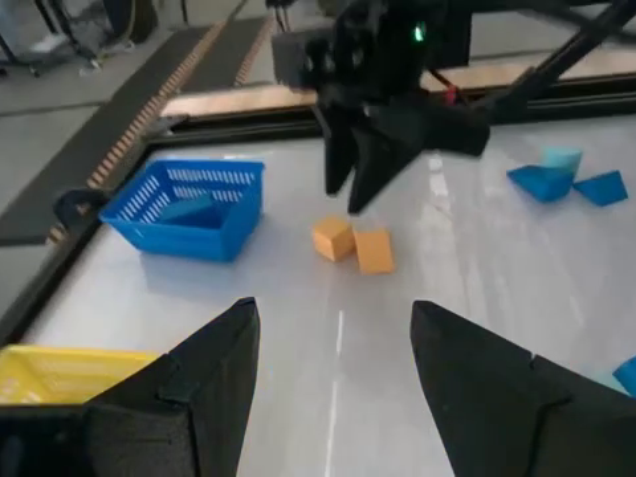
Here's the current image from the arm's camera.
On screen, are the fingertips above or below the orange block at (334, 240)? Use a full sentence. In the picture, the fingertips are below the orange block at (334, 240).
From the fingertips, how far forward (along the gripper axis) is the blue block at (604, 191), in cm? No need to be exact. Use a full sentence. The remaining forward travel before the fingers are even with the blue block at (604, 191) is 30 centimeters.
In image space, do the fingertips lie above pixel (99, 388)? Yes.
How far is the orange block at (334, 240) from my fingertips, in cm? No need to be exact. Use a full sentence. Measured at the fingertips, my distance to the orange block at (334, 240) is 30 centimeters.
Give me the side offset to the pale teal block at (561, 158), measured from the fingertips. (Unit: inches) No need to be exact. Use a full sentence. With respect to the gripper tips, the lateral displacement of the pale teal block at (561, 158) is 10 inches to the right.
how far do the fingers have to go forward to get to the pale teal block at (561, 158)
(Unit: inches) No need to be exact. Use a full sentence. In the pointing direction, the distance still to close between the jaws and the pale teal block at (561, 158) is 14 inches.
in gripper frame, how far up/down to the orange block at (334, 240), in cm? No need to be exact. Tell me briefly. Go 8 centimeters down.
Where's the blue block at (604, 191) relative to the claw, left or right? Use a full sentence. The side of the gripper that the blue block at (604, 191) is on is the right.
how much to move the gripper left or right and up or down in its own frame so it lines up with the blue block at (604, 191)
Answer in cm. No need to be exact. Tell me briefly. Shift 28 centimeters to the right and 4 centimeters down.
